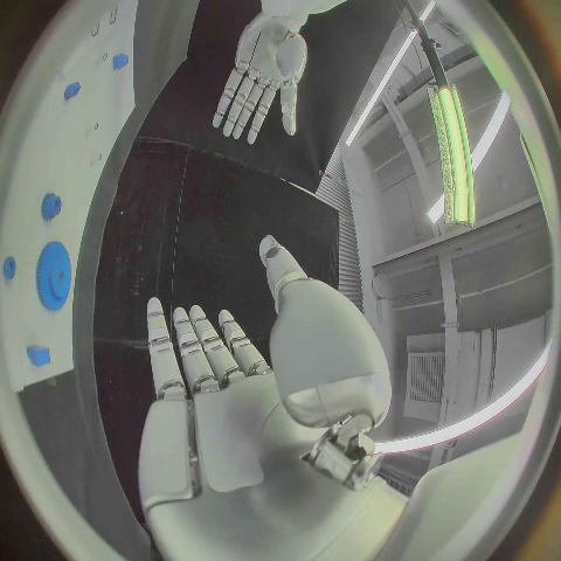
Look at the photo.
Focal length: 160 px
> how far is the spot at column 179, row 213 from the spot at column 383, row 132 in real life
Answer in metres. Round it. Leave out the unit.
3.11
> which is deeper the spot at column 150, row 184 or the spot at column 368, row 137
spot at column 368, row 137
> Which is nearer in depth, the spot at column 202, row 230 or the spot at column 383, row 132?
spot at column 202, row 230
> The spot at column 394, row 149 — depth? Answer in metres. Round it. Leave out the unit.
1.75
